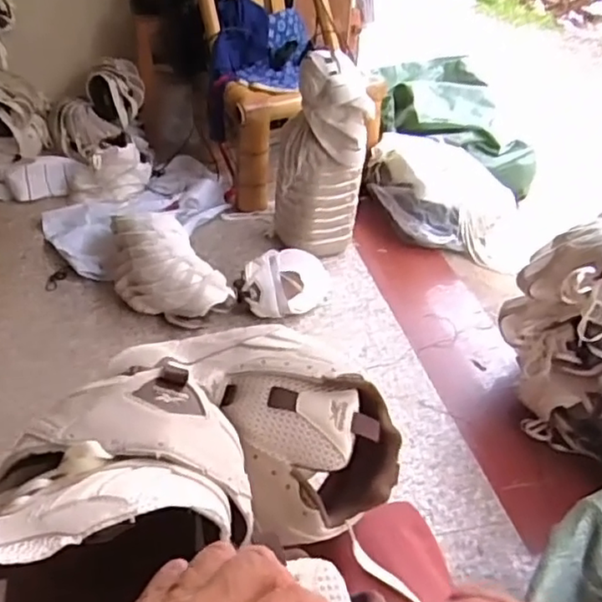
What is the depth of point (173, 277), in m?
1.302
